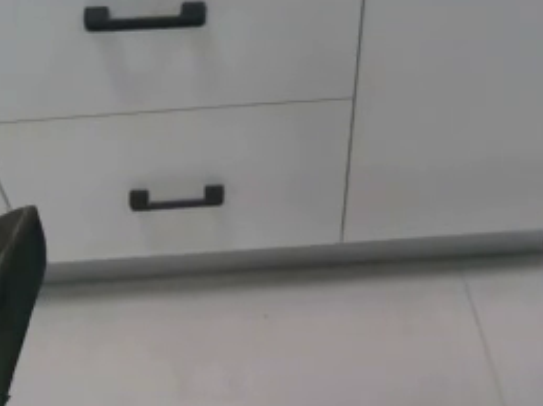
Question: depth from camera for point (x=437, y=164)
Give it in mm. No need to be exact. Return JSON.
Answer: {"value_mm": 771}

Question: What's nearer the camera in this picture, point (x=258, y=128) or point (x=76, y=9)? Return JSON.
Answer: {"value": "point (x=76, y=9)"}

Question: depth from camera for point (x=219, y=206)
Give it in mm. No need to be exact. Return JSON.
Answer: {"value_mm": 766}

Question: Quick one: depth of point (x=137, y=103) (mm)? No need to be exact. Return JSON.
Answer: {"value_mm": 677}

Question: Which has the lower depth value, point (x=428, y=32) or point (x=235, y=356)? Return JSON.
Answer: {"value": "point (x=428, y=32)"}

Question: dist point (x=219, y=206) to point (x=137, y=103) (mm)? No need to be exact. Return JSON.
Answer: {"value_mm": 153}

